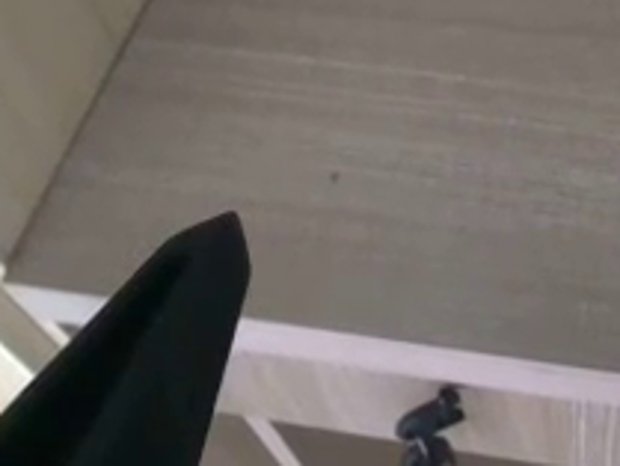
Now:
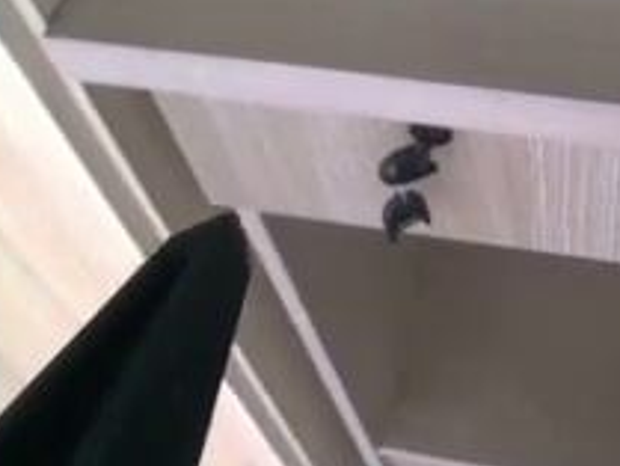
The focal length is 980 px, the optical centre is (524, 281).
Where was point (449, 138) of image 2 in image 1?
[480, 392]
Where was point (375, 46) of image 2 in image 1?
[392, 299]
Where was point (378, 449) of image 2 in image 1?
out of view
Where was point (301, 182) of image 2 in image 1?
[307, 402]
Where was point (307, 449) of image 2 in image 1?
out of view
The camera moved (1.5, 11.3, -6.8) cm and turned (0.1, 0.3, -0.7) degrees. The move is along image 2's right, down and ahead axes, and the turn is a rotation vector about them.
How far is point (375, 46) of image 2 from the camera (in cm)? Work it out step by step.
Same point in image 1: (392, 299)
Lens distortion: small
Without the rotation = (392, 299) rotated by (-0.1, -0.3, 0.7) degrees = (387, 299)
Disparity in y = 299 - 46 = 253 px
Pixels from centre = 299 - 281 = 18 px
Depth = (focal length × move down - pixels from centre × move ahead) / disparity = (980 × 11.3 - 18 × (-6.8)) / 253 = (11074 - (-122.4)) / 253 = 11196.4 / 253 = 44.3 cm
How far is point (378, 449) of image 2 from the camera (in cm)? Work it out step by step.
Same point in image 1: out of view, so can't triangulate
Estimated depth ≈ 98.9 cm
